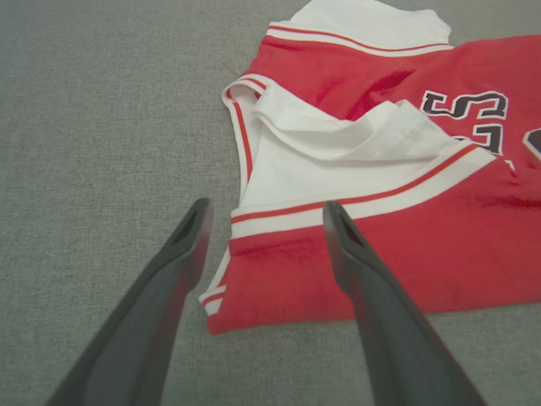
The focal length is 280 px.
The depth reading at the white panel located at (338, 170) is 6.8 inches.
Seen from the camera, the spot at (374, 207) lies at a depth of 6.4 inches.
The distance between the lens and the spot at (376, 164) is 6.8 inches.
